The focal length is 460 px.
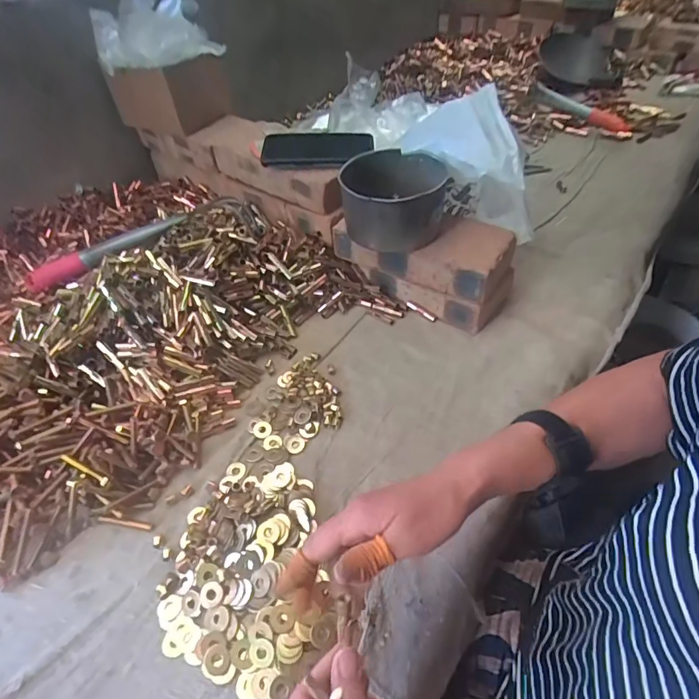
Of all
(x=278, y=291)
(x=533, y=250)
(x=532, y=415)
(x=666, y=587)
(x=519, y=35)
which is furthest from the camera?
(x=519, y=35)

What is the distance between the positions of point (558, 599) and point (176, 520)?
1.213ft

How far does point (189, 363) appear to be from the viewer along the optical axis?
0.558m

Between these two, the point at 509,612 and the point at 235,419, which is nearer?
the point at 509,612

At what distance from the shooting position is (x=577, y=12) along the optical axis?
107.8 centimetres

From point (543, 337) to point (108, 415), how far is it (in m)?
0.544

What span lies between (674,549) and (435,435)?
27.0 centimetres

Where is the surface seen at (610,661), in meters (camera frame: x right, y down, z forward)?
(0.173, 0.207, 0.305)

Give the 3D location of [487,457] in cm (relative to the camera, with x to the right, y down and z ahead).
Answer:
(10.7, 8.3, 35.6)

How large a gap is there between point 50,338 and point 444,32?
1.199m

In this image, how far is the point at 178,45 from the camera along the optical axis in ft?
2.012

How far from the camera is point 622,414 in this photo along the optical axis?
375mm

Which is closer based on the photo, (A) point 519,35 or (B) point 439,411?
(B) point 439,411

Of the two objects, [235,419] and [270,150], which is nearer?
[235,419]

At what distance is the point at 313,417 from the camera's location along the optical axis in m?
0.546

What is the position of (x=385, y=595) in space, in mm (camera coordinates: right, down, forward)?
(32, 219, 410)

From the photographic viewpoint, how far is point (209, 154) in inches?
27.95

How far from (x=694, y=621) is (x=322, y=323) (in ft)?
1.656

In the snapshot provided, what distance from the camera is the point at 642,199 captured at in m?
0.789

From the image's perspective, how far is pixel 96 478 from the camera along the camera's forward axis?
47.1 centimetres

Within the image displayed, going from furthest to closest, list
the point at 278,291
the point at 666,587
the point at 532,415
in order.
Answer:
the point at 278,291, the point at 532,415, the point at 666,587

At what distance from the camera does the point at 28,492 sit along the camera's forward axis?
19.25 inches

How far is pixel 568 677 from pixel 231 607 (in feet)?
0.898
